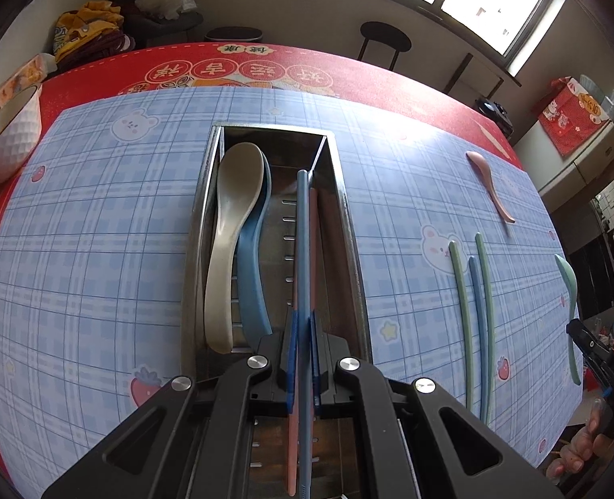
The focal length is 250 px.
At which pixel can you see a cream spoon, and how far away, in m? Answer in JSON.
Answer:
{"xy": [227, 234], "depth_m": 0.145}

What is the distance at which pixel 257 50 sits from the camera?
1.060 feet

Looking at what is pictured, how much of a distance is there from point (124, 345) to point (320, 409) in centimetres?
13.4

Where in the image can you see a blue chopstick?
(301, 246)

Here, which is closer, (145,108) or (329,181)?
(329,181)

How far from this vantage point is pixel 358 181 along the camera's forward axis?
224 millimetres

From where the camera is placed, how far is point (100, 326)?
0.117 metres

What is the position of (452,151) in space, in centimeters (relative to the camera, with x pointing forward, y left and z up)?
(31.4, -22.7, 15.3)

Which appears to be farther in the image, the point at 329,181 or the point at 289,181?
the point at 289,181

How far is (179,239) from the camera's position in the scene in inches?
6.24

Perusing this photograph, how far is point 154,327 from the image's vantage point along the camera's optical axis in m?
0.130

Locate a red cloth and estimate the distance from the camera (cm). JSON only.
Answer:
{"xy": [312, 61], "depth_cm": 33.9}

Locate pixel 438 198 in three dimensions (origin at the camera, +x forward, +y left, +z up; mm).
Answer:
(248, -149, 57)

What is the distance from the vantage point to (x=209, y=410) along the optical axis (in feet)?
0.197

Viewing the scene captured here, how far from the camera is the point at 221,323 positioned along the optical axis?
124 millimetres

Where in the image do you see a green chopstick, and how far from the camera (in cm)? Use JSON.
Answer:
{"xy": [462, 305], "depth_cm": 19.1}

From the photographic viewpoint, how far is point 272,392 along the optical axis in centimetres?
6.6

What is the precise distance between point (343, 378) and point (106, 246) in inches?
7.12

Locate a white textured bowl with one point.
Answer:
[11, 137]

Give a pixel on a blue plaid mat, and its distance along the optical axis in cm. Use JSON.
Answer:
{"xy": [103, 225], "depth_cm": 14.5}

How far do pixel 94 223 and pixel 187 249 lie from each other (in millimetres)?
113

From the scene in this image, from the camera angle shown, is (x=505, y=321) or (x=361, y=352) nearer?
(x=361, y=352)

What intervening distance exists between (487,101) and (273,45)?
4.110 ft
